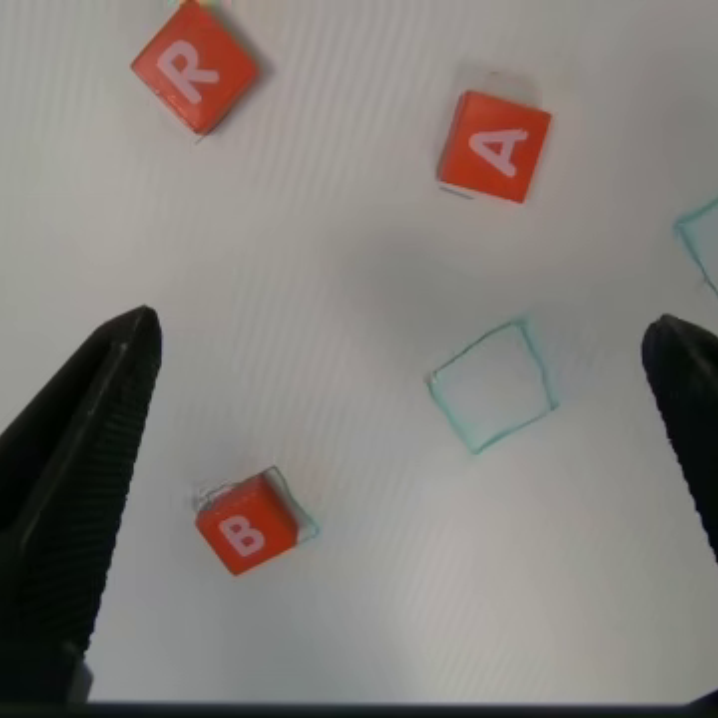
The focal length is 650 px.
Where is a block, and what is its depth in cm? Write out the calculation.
Pixel: (499, 128)
Endpoints: (480, 191), (507, 102)
Apparent span = √((507 - 480)² + (191 - 102)²) = 93 px
Physical span ≈ 2.9 cm
Depth = focal length × physical span / apparent span = 650 × 2.9 / 93 = 20.3 cm
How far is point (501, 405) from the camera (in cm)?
25.4
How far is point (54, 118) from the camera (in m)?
0.22
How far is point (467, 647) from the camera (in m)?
0.29
